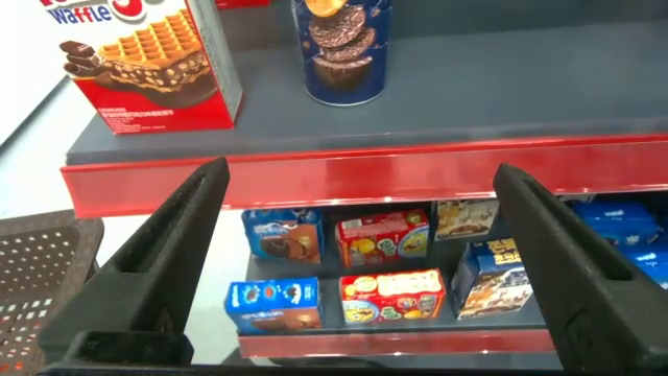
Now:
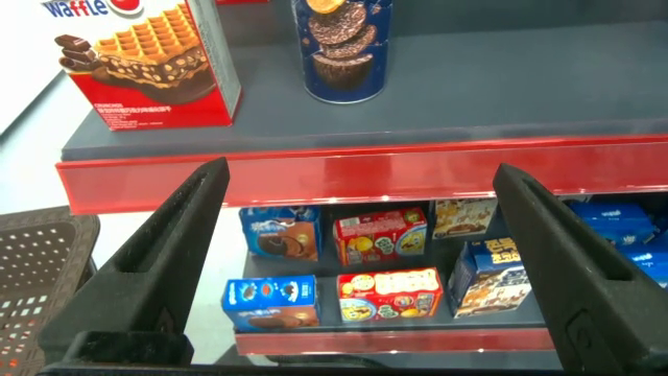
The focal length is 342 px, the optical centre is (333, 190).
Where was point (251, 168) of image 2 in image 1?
[253, 170]
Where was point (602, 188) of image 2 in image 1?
[606, 187]
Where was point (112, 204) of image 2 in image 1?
[116, 207]
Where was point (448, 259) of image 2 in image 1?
[451, 260]
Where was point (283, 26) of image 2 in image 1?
[284, 30]
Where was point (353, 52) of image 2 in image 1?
[353, 55]
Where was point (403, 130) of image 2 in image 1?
[403, 131]
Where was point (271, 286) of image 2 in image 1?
[274, 288]
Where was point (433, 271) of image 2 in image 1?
[436, 272]
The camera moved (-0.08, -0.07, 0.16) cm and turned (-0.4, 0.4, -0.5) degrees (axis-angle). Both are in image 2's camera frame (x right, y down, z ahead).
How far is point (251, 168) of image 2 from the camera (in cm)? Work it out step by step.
Same point in image 1: (253, 170)
Lens distortion: small
Without the rotation = (253, 170) rotated by (0.4, -0.4, 0.5) degrees = (251, 167)
Parallax in y = 167 - 168 = -1 px, too small to triangulate
Estimated depth ≈ 24.4 cm
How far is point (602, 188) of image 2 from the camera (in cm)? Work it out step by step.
Same point in image 1: (606, 187)
Lens distortion: small
Without the rotation = (606, 187) rotated by (0.4, -0.4, 0.5) degrees = (602, 187)
Parallax in y = 187 - 188 = -1 px, too small to triangulate
Estimated depth ≈ 24.0 cm
